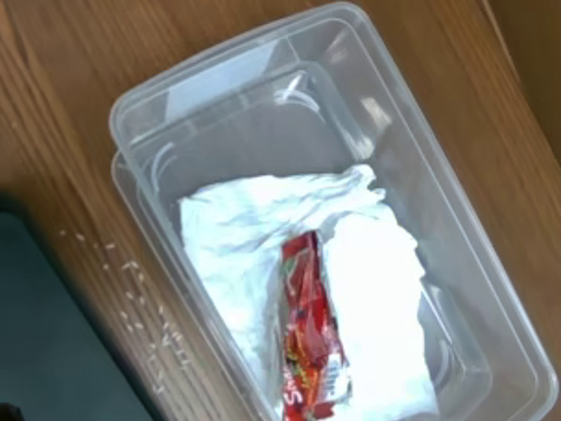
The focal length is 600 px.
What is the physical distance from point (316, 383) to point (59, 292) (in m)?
0.19

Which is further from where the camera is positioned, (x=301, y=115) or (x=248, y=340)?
(x=301, y=115)

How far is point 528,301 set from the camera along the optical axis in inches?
20.67

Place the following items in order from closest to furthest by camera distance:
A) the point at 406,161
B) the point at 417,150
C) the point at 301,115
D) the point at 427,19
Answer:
1. the point at 417,150
2. the point at 406,161
3. the point at 301,115
4. the point at 427,19

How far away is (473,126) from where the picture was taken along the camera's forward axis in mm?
531

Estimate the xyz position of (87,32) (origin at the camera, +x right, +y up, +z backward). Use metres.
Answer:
(-0.141, 0.131, -0.453)

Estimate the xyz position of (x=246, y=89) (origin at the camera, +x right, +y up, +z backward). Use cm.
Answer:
(-2.5, 9.2, -46.4)

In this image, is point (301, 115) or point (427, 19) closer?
point (301, 115)

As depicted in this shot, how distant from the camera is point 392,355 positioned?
0.46 m

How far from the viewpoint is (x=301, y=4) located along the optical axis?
0.50 m

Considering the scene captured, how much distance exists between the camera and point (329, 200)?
0.45 m

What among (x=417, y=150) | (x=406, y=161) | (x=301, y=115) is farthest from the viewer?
(x=301, y=115)

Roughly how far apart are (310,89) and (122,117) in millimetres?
181

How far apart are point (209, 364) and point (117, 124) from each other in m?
0.19

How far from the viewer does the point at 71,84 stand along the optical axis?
17.55 inches

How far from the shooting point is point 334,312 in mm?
428

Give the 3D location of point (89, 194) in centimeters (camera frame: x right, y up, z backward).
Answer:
(-13.6, 1.1, -43.9)

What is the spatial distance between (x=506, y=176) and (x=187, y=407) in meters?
0.34

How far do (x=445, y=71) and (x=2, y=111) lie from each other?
14.13 inches

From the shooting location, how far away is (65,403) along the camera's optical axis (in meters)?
0.41

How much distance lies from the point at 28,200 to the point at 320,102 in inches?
9.05

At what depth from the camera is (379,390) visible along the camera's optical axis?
45.5 centimetres

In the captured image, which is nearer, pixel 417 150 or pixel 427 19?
pixel 417 150
